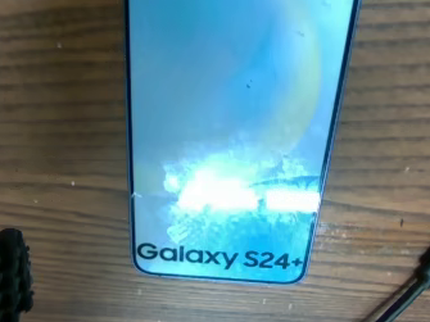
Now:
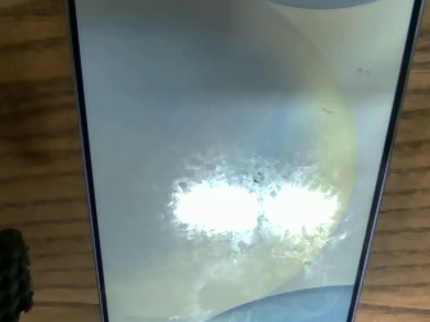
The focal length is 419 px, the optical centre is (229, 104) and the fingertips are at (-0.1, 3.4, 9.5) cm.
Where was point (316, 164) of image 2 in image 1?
[293, 76]
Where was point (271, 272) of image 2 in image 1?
[258, 163]
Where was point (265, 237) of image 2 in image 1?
[254, 134]
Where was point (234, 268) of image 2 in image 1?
[231, 159]
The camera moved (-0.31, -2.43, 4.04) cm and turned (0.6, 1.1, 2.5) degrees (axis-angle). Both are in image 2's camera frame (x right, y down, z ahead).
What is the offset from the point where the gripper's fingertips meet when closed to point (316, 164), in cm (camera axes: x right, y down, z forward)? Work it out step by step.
Match in image 1: (293, 76)
Lens distortion: small
With the camera's turn undone = (293, 76) rotated by (-0.6, -1.1, -2.5) degrees = (284, 78)
Disparity in y = 78 − 164 = -86 px
Pixels from centre = 78 − 104 = -26 px
Depth = (focal length × move down − pixels from centre × move ahead) ÷ disparity = (419 × (-2.43) − (-26) × 4.04) ÷ (-86) = (-1018.17 − (-105.04)) ÷ (-86) = -913.13 ÷ (-86) = 10.6 cm
Right of the camera = (x − centre x) × depth ÷ focal length = (316 − 229) × 10.6 ÷ 419 = 2.2 cm
Down from the camera = (y − centre y) × depth ÷ focal length = (164 − 104) × 10.6 ÷ 419 = 1.5 cm
Offset = (right, down, depth) − fingertips = (2.2, 1.5, 10.6) − (-0.1, 3.4, 9.5) = (2.3, -1.9, 1.1) cm
Between the fingers? no
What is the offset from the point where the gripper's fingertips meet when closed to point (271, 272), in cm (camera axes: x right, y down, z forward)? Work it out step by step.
Match in image 1: (258, 163)
Lens distortion: small
With the camera's turn undone = (258, 163) rotated by (-0.6, -1.1, -2.5) degrees = (253, 166)
Disparity in y = 166 − 272 = -106 px
Pixels from centre = 166 − 104 = 62 px
Depth = (focal length × move down − pixels from centre × move ahead) ÷ disparity = (419 × (-2.43) − 62 × 4.04) ÷ (-106) = (-1018.17 − 250.48) ÷ (-106) = -1268.65 ÷ (-106) = 12.0 cm
Right of the camera = (x − centre x) × depth ÷ focal length = (271 − 229) × 12.0 ÷ 419 = 1.2 cm
Down from the camera = (y − centre y) × depth ÷ focal length = (272 − 104) × 12.0 ÷ 419 = 4.8 cm
Offset = (right, down, depth) − fingertips = (1.2, 4.8, 12.0) − (-0.1, 3.4, 9.5) = (1.3, 1.4, 2.5) cm
Between the fingers? no
